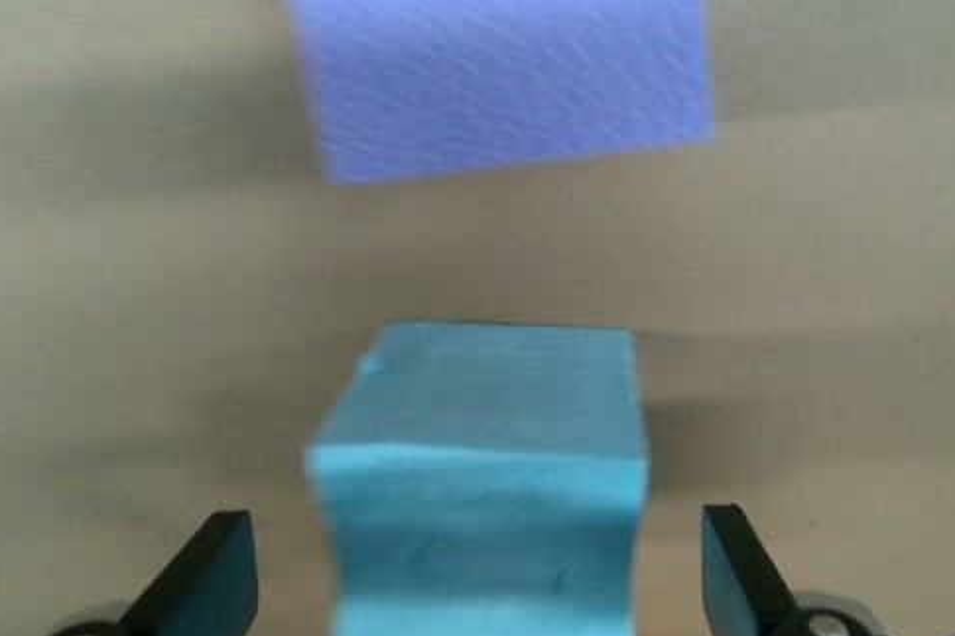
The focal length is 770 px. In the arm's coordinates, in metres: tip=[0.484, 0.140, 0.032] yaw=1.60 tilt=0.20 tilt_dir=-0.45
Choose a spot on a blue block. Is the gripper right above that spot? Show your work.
Blue block: pixel (479, 459)
Where the gripper would land: (480, 528)
Gap right in the picture ≈ 0.005 m
Gap up in the picture ≈ 0.033 m
Picture right, in the arm's axes = (cos(yaw), sin(yaw)) = (cos(1.60), sin(1.60)) = (-0.029, 1.000)
Picture up, in the arm's axes = (-sin(yaw), cos(yaw)) = (-1.000, -0.029)
Move = gap right × picture right + gap up × picture up = 0.005 × (-0.029, 1.000) + 0.033 × (-1.000, -0.029) = (-0.033, 0.004) m
New position = tip + move = (0.484, 0.140) + (-0.033, 0.004) = (0.451, 0.144) m
Distance to move = √((-0.033)² + 0.004²) = 0.033 m
Lined up (within 0.02 m)? 0.033 ≥ 0.02, so no
